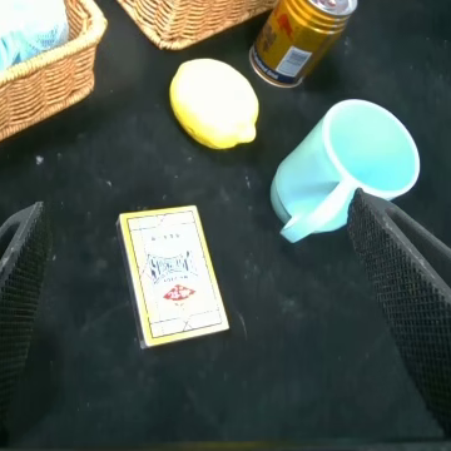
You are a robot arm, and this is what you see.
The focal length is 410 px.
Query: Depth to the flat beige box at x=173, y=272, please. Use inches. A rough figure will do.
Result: 11 in.
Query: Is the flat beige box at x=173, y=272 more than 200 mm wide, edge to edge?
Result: No.
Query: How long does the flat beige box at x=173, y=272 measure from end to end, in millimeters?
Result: 96 mm.
